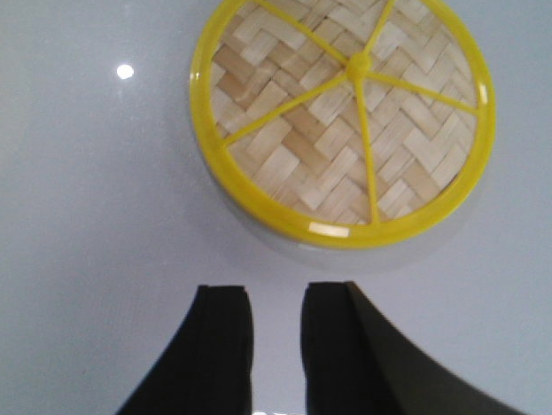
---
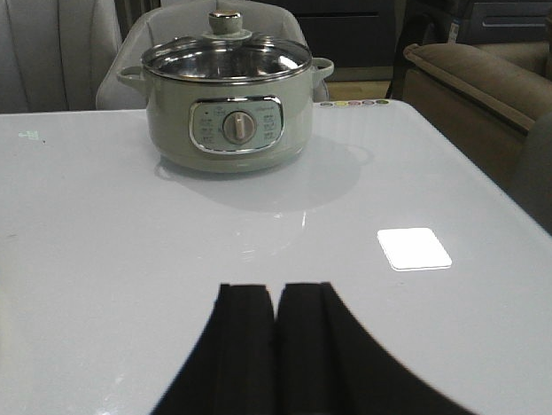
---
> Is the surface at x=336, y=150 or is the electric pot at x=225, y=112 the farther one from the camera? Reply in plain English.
The surface at x=336, y=150.
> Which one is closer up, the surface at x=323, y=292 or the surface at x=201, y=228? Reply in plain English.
Pretty sure it's the surface at x=323, y=292.
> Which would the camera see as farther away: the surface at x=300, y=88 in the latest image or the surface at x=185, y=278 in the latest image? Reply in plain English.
The surface at x=300, y=88 in the latest image is further.
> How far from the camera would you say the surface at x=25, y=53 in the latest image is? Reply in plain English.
It's 1.300 m away.
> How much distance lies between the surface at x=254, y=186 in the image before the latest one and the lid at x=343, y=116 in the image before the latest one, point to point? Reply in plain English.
~0.074 m
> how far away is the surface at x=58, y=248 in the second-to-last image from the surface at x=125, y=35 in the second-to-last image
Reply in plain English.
Close to 0.160 m.
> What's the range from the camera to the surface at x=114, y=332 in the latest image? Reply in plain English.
0.379 m.
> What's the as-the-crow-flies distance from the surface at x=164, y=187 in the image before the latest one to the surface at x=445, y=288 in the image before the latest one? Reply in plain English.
About 0.204 m.
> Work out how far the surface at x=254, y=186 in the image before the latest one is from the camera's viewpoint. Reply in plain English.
Roughly 0.279 m from the viewpoint.
